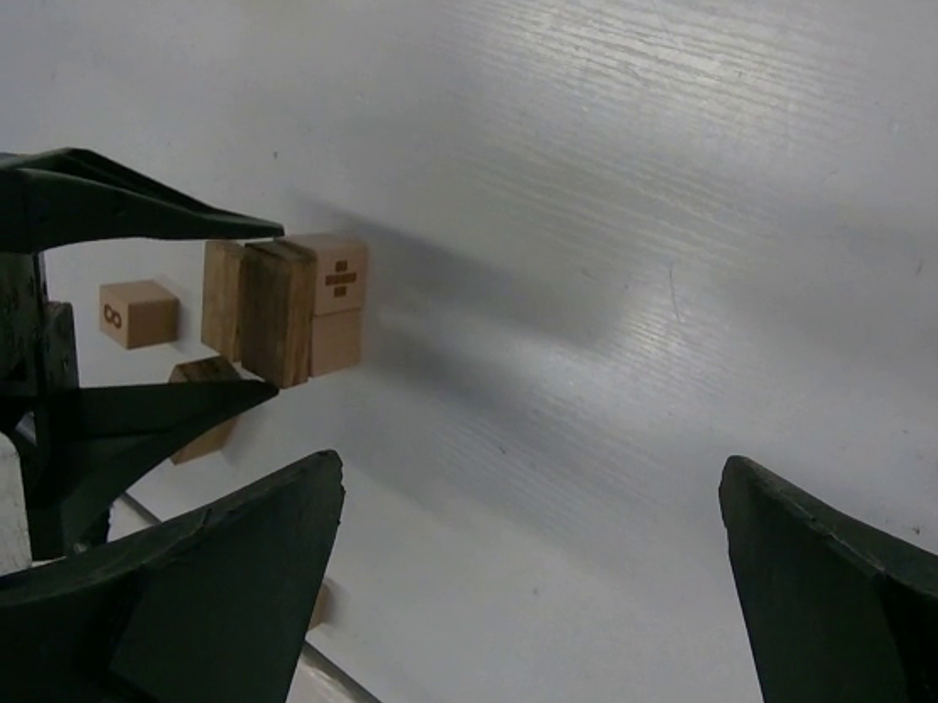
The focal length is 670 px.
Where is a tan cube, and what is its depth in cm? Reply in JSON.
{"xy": [137, 312], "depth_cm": 37.7}
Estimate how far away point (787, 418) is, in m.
0.229
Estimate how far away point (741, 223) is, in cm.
22.1
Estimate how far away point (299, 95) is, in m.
0.307
